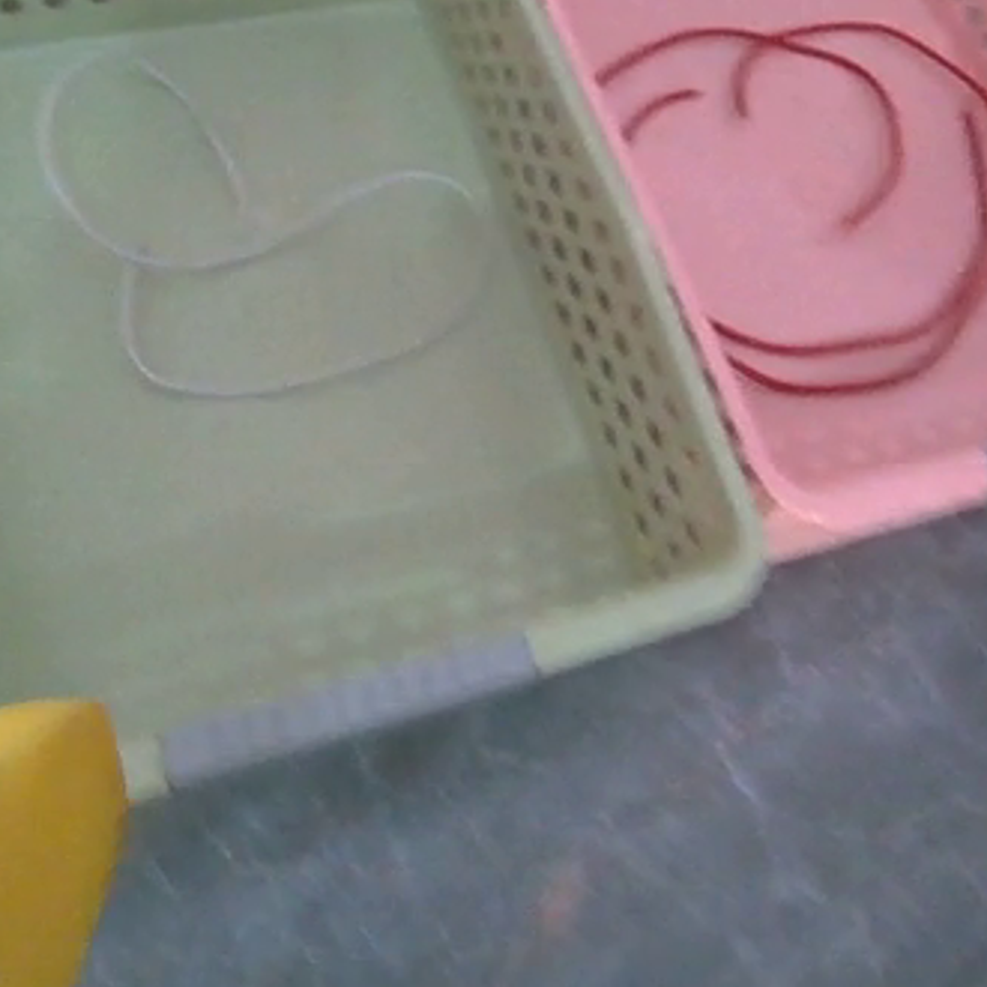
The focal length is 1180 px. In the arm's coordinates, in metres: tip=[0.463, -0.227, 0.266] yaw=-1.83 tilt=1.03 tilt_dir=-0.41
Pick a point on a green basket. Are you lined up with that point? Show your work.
Green basket: pixel (560, 291)
Spot straight below the gripper: (403, 968)
Gap right in the image ≈ 0.032 m
Gap up in the image ≈ 0.192 m
Image right, in the arm's axes = (cos(yaw), sin(yaw)) = (cos(-1.83), sin(-1.83)) = (-0.256, -0.967)
Image up, in the arm's axes = (-sin(yaw), cos(yaw)) = (0.967, -0.256)
Move = gap right × image right + gap up × image up = 0.032 × (-0.256, -0.967) + 0.192 × (0.967, -0.256) = (0.177, -0.080) m
Target = tip + move = (0.463, -0.227) + (0.177, -0.080) = (0.640, -0.307) m
Length of the move = √(0.177² + (-0.080)²) = 0.194 m
Lined up (within 0.02 m)? 0.194 ≥ 0.02, so no
